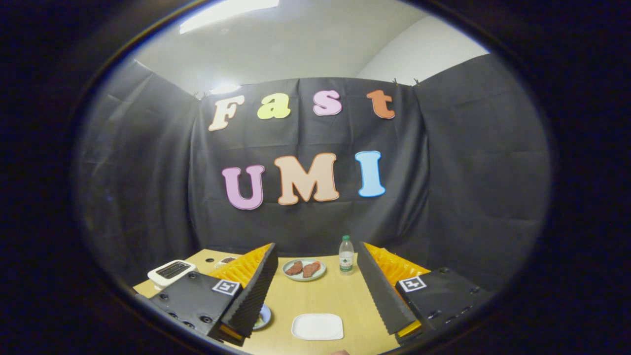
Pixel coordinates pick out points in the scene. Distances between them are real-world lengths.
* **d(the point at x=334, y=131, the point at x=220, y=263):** 1076 mm
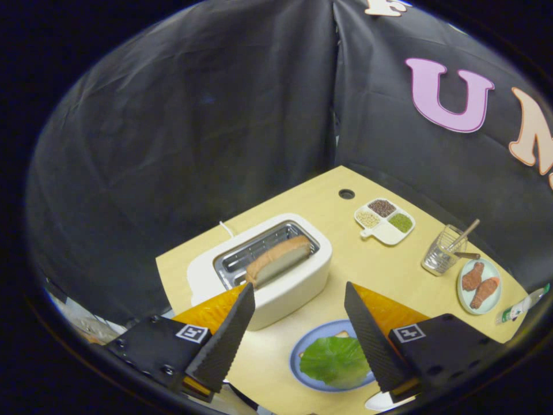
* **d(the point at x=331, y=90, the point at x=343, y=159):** 386 mm
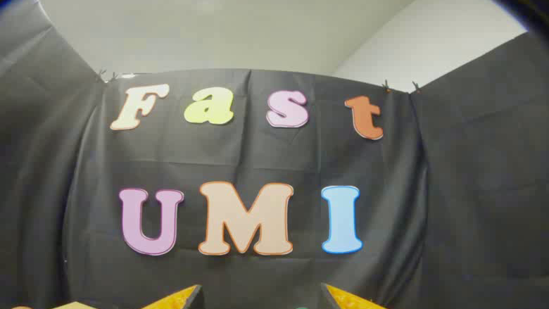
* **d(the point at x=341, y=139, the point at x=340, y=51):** 1903 mm
